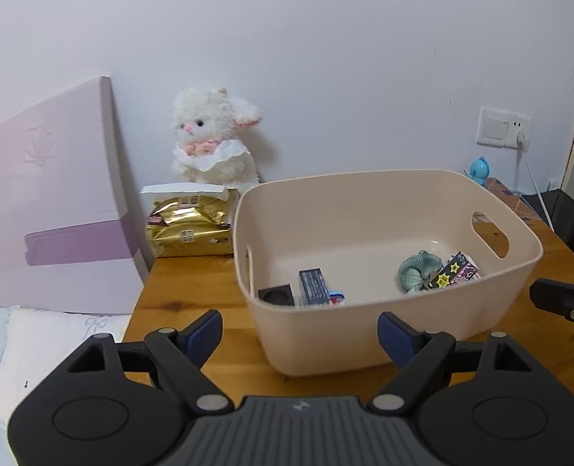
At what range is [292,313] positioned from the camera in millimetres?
192

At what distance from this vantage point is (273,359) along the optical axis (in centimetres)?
25.0

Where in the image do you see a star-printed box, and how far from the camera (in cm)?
(457, 271), 29.6 cm

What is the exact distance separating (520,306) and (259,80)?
56.9 centimetres

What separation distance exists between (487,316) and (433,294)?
0.360 ft

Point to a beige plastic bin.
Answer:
(513, 227)

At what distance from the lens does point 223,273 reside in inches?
16.06

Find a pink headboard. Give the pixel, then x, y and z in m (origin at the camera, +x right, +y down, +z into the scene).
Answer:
(47, 190), at (-0.549, -0.102, 0.517)

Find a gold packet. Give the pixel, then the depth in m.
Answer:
(187,227), 0.422 m

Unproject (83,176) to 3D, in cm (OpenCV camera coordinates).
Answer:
(-42.2, -12.0, 51.1)

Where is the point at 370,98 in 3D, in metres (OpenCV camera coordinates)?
(0.162, -0.268, 0.534)

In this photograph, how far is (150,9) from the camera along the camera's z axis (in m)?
0.41

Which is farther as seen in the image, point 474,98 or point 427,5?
point 474,98

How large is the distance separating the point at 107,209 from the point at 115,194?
0.04 m

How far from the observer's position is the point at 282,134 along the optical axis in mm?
578

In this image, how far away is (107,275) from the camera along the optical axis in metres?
0.61

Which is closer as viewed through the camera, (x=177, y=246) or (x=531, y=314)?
(x=531, y=314)

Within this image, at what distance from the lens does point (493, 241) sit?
1.363 feet

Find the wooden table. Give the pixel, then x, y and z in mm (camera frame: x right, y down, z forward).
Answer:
(187, 291), at (-134, 77, 382)

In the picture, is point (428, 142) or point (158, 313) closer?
point (158, 313)

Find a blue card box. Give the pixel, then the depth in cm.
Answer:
(311,285), 31.1 cm

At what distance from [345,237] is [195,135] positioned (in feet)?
0.94

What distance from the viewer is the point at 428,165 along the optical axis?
615mm
